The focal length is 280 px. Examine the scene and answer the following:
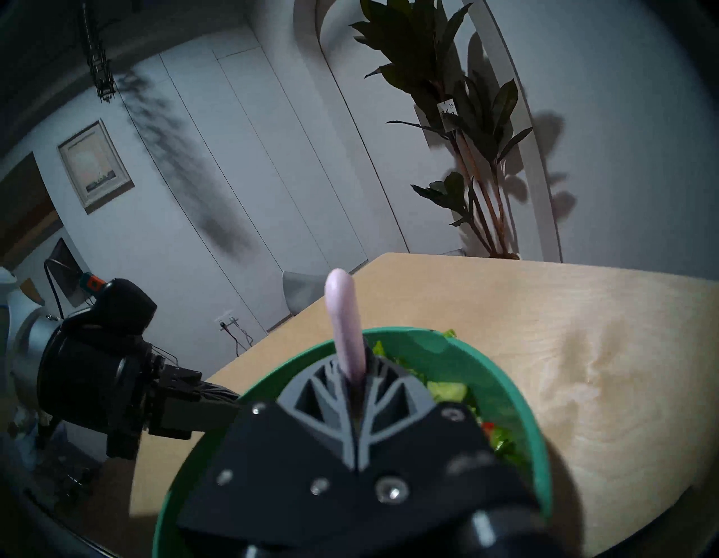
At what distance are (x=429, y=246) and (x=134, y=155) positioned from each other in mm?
2349

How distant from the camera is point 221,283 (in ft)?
6.94

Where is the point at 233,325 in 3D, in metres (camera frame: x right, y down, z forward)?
(-1.004, 0.381, 2.196)

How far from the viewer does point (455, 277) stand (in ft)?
1.30

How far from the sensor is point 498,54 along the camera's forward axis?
0.98m

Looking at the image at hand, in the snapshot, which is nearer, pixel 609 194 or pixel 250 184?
pixel 609 194

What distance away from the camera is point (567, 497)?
0.403 feet

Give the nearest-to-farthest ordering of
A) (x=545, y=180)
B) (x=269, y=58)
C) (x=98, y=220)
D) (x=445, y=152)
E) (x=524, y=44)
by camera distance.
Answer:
(x=524, y=44) → (x=545, y=180) → (x=445, y=152) → (x=98, y=220) → (x=269, y=58)

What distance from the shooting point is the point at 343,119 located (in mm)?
2018

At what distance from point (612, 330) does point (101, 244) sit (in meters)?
2.53

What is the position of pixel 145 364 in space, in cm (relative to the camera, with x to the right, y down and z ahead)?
(-15.2, 6.1, 17.8)

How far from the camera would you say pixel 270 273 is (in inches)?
90.31

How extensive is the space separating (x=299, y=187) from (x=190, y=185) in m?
0.86

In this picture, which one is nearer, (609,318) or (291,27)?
(609,318)

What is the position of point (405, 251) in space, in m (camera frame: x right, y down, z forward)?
(0.451, -0.255, 2.473)

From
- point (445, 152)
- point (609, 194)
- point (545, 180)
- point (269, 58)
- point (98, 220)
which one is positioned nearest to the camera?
point (609, 194)

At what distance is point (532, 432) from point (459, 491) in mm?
85

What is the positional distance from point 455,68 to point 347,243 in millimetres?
1729

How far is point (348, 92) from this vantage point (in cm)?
193.1

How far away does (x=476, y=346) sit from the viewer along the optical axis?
266 mm

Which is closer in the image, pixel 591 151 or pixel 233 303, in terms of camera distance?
pixel 591 151

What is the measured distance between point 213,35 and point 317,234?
1.89 meters

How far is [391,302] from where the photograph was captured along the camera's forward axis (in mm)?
421
